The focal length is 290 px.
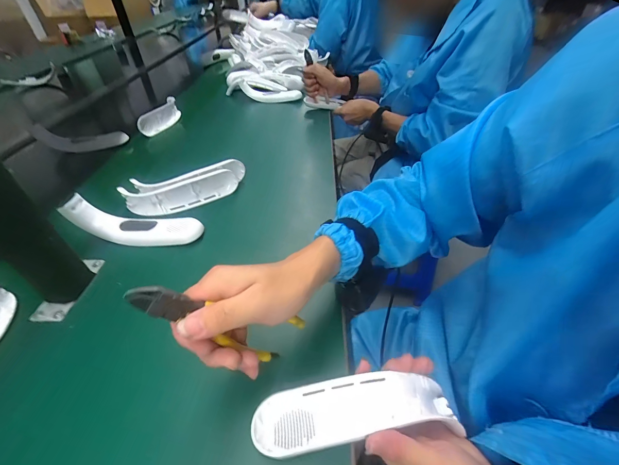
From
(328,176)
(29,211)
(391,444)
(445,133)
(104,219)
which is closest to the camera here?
(391,444)

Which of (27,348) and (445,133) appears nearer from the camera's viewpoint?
(27,348)

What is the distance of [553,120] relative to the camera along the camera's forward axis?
0.656 ft

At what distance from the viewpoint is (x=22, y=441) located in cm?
28.4

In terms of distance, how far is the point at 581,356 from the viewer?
21.8cm

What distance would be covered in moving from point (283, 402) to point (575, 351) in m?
0.245

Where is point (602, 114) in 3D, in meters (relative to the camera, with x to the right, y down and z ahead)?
(0.180, -0.072, 0.179)

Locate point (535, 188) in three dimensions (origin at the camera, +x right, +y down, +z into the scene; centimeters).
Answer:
(17.2, -3.3, 22.2)

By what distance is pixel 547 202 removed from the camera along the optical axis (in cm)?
22.2

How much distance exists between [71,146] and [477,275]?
0.938 metres

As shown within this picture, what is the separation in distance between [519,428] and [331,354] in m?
0.192

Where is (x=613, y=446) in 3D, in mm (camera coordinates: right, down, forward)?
(185, 130, 178)

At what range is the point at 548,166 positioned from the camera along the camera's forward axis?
20.9 cm

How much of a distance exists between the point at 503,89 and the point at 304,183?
0.666 m

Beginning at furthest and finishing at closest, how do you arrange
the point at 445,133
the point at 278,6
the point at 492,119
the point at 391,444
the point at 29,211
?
the point at 278,6, the point at 445,133, the point at 29,211, the point at 492,119, the point at 391,444

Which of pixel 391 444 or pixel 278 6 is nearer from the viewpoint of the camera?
pixel 391 444

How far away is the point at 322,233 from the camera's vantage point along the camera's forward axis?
307 millimetres

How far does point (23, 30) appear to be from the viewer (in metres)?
1.819

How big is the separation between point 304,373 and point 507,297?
232 millimetres

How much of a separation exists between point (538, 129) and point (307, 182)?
36.78 inches

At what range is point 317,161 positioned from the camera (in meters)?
1.058

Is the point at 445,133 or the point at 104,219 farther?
the point at 445,133

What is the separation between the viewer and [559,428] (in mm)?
208
